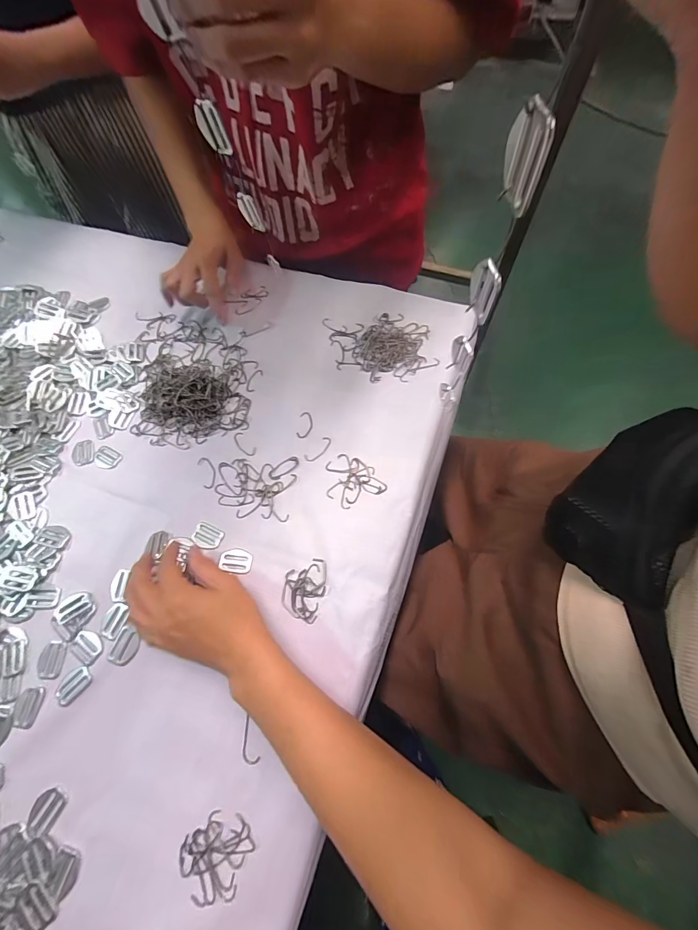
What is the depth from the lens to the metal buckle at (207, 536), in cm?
38.8
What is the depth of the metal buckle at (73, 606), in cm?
36.9
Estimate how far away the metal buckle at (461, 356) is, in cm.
24.7
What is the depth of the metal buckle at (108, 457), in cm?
43.4
